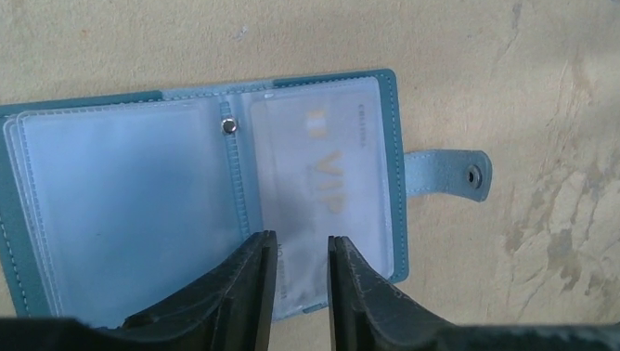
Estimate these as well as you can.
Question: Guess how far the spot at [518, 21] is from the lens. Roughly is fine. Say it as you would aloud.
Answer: Twenty-one centimetres.

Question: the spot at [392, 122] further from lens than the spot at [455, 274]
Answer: No.

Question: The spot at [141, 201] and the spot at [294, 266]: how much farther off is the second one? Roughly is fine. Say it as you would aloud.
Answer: Three centimetres.

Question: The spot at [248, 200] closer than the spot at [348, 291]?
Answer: No.

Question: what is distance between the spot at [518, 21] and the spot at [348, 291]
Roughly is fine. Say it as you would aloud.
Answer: Twenty centimetres.

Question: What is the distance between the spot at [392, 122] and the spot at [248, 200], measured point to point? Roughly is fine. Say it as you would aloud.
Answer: Seven centimetres.

